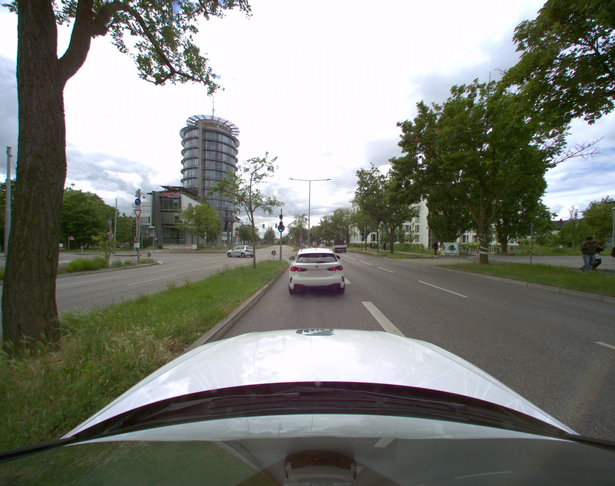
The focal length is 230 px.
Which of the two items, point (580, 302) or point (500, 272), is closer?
point (580, 302)

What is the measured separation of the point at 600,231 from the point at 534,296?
198ft

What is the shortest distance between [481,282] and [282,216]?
13.9 m

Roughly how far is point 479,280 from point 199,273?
44.8ft

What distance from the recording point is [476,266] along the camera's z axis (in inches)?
468

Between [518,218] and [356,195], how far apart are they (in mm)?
17990

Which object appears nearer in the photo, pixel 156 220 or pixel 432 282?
pixel 432 282

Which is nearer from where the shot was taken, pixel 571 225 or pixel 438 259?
pixel 438 259

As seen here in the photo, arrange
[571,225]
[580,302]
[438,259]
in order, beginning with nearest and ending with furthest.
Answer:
1. [580,302]
2. [438,259]
3. [571,225]

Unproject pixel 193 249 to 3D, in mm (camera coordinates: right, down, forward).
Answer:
(-27379, 1826, 53416)

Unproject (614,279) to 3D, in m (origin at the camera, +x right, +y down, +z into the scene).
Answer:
(10.54, 1.29, 8.02)

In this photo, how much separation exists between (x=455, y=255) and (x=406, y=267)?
45.8ft

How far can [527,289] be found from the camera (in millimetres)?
7472

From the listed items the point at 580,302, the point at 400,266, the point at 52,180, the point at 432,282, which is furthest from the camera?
the point at 400,266

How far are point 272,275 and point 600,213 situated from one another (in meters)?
63.1

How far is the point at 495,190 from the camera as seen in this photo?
13929mm

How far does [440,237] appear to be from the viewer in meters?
28.7

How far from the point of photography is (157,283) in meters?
9.54

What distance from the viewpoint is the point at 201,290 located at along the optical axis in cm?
680

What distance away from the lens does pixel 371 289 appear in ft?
25.7

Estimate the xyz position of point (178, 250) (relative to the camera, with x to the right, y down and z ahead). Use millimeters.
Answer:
(-28126, 1877, 48661)

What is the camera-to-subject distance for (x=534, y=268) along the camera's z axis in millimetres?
11078

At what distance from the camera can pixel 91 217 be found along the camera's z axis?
4741cm
